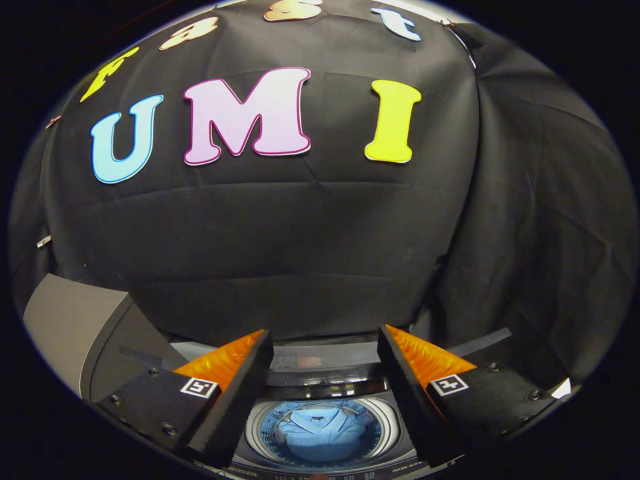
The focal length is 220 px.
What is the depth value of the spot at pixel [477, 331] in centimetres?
60.1
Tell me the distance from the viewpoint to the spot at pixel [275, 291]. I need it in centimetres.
75.6
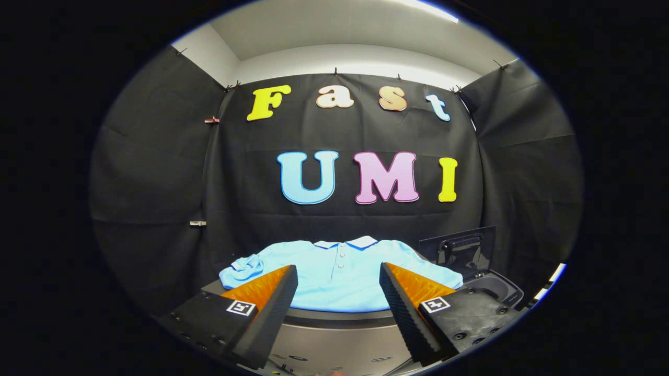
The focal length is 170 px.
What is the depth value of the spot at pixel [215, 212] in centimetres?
78.1
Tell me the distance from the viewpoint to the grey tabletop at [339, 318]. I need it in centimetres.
15.0
